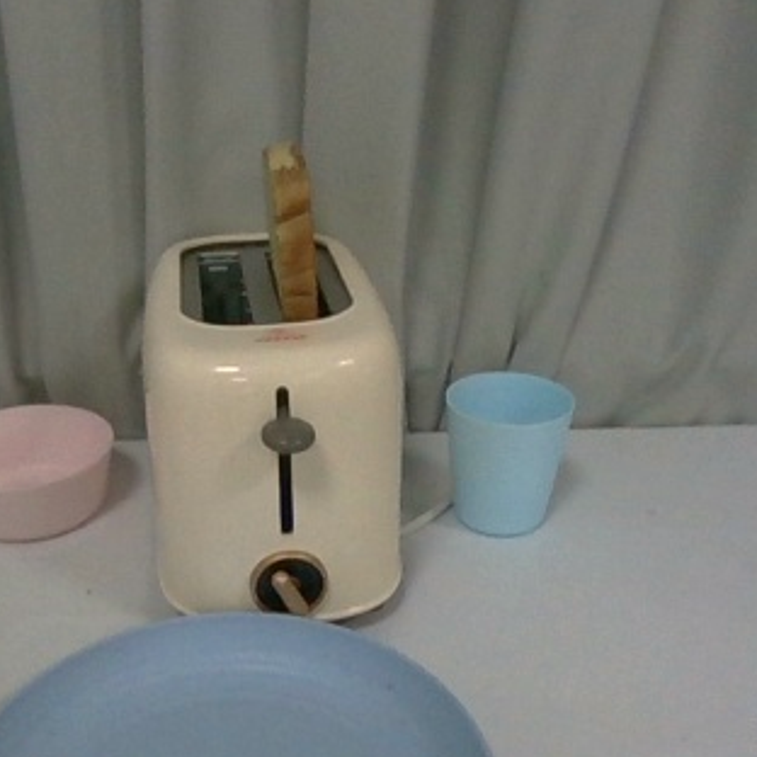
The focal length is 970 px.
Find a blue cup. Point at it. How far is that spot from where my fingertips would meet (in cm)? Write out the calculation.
Where the fingertips would meet: pixel (338, 709), depth ≈ 10.0 cm
Blue cup: pixel (522, 454), depth ≈ 56.9 cm
Ahead = object depth − fingertip depth = 56.9 − 10.0 = 46.9 cm
Right of the fingertips ≈ 14.5 cm
Down from the fingertips ≈ -4.4 cm
Straight-line distance = √(ahead² + right² + down²) = √(46.9² + 14.5² + (-4.4)²) = 49.3 cm
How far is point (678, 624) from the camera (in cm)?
52.6
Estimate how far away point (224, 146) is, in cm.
59.8
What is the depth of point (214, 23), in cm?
55.7
